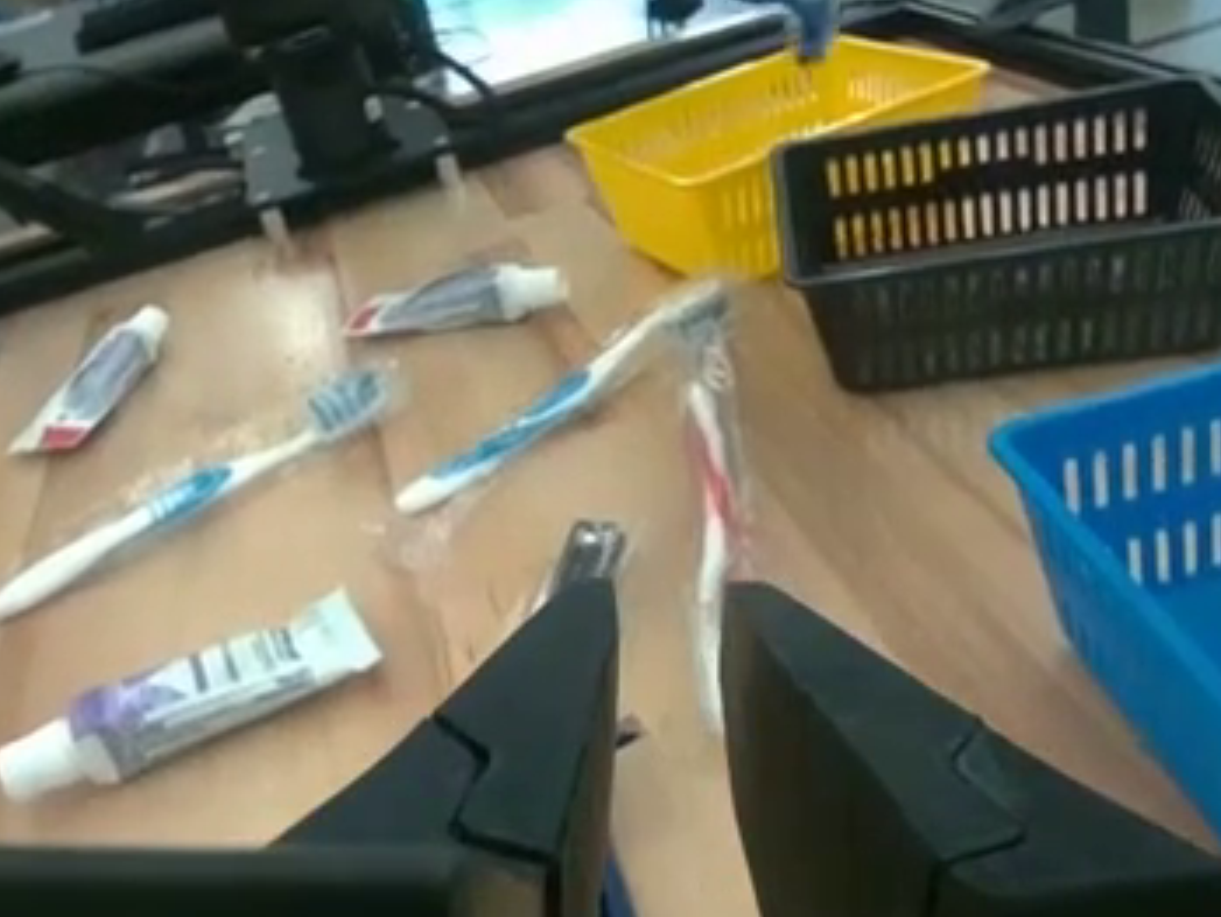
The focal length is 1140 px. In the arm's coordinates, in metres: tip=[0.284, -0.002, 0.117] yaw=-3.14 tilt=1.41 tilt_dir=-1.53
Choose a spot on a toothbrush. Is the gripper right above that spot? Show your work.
Toothbrush: at (568, 400)
Spot straight below the gripper: below the picture
Gap right in the picture ≈ -0.042 m
Gap up in the picture ≈ 0.273 m
Picture right, in the arm's axes = (cos(yaw), sin(yaw)) = (cos(-3.14), sin(-3.14)) = (-1.000, -0.002)
Picture up, in the arm's axes = (-sin(yaw), cos(yaw)) = (0.002, -1.000)
Move = gap right * picture right + gap up * picture up = -0.042 * (-1.000, -0.002) + 0.273 * (0.002, -1.000) = (0.043, -0.273) m
Target = tip + move = (0.284, -0.002) + (0.043, -0.273) = (0.327, -0.275) m
Length of the move = sqrt(0.043^2 + (-0.273)^2) = 0.276 m
Lined up (within 0.02 m)? 0.276 >= 0.02, so no
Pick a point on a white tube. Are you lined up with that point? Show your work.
White tube: at (141, 719)
Spot straight below the gripper: below the picture
Gap right in the picture ≈ -0.154 m
Gap up in the picture ≈ 0.133 m
Picture right, in the arm's axes = (cos(yaw), sin(yaw)) = (cos(-3.14), sin(-3.14)) = (-1.000, -0.002)
Picture up, in the arm's axes = (-sin(yaw), cos(yaw)) = (0.002, -1.000)
Move = gap right * picture right + gap up * picture up = -0.154 * (-1.000, -0.002) + 0.133 * (0.002, -1.000) = (0.154, -0.133) m
Target = tip + move = (0.284, -0.002) + (0.154, -0.133) = (0.438, -0.135) m
Length of the move = sqrt(0.154^2 + (-0.133)^2) = 0.203 m
Lined up (within 0.02 m)? 0.203 >= 0.02, so no
